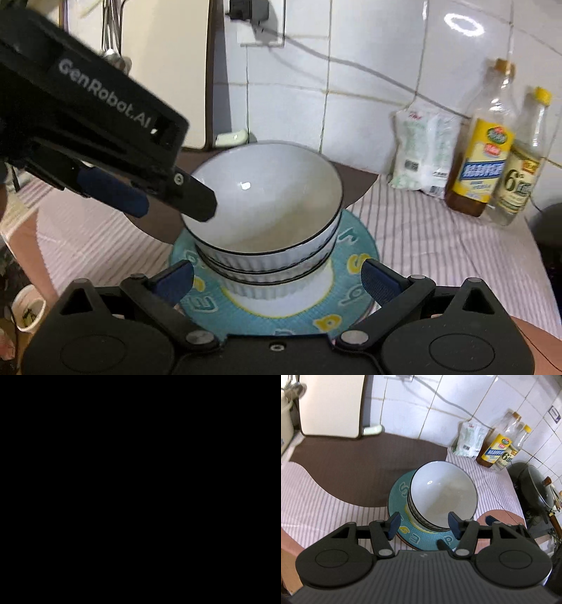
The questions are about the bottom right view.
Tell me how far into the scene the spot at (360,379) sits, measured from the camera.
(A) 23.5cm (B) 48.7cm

(A) 23.5cm

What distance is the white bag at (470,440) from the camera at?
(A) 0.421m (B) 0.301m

(A) 0.421m

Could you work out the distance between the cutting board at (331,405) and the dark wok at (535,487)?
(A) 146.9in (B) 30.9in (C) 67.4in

(B) 30.9in

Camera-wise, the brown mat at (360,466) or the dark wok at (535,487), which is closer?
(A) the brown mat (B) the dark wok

(A) the brown mat

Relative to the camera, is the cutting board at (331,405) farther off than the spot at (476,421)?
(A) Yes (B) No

(B) No

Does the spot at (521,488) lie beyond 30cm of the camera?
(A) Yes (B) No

(A) Yes

